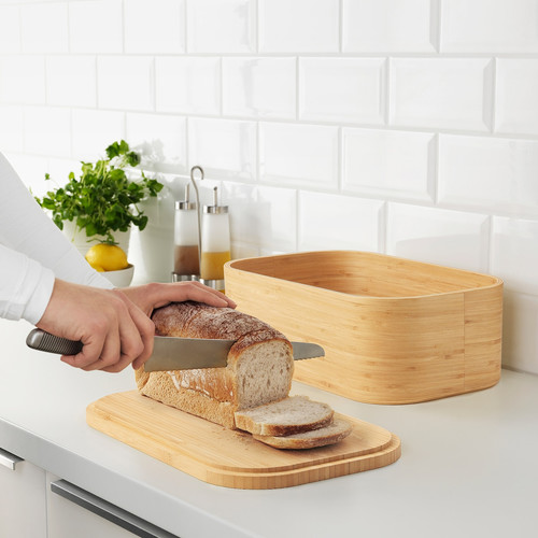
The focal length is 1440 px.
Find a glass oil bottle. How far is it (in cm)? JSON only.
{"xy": [214, 243], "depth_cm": 231.7}
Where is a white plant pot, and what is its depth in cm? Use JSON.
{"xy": [96, 239], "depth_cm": 248.2}
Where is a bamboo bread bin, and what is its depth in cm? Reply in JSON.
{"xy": [378, 322], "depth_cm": 180.3}
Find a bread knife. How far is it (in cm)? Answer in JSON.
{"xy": [170, 351], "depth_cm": 170.3}
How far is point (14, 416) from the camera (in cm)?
180.4
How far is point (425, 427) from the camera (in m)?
1.752
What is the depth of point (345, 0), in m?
2.107
